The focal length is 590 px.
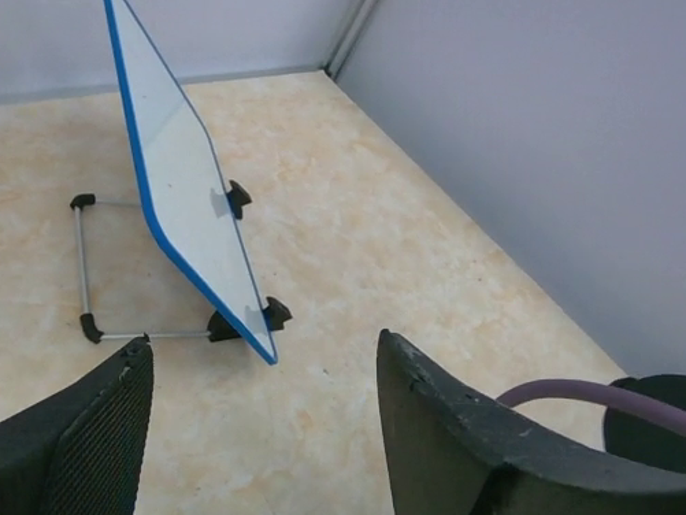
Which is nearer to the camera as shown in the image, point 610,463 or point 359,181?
point 610,463

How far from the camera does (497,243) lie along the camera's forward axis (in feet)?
2.89

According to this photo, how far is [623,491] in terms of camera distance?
0.05 m

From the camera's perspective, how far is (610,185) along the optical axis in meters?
0.78

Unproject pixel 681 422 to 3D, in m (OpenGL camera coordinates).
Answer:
(0.132, -0.065, -0.249)

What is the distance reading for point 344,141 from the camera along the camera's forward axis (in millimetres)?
810

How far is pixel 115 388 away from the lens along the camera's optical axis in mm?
103

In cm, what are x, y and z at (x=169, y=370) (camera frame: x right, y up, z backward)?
(-13.9, -9.0, -45.8)

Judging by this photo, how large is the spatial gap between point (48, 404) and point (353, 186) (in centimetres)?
67.2

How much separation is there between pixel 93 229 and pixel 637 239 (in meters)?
0.64

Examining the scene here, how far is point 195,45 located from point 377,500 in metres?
0.57

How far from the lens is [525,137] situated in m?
0.82

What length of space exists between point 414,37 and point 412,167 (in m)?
0.20

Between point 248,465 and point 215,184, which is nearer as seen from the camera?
point 248,465

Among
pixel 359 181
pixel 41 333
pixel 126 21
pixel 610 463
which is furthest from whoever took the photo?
pixel 359 181

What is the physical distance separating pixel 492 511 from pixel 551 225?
0.81 m

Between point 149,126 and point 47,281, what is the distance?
16.8 centimetres

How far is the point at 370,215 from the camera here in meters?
0.72

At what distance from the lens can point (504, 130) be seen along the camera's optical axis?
83.8cm

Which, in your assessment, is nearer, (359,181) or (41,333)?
(41,333)

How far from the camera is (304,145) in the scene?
2.495 feet

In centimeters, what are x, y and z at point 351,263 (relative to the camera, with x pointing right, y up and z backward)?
(0.7, -0.7, -65.0)

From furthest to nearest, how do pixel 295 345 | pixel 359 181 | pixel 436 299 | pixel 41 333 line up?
pixel 359 181, pixel 436 299, pixel 295 345, pixel 41 333
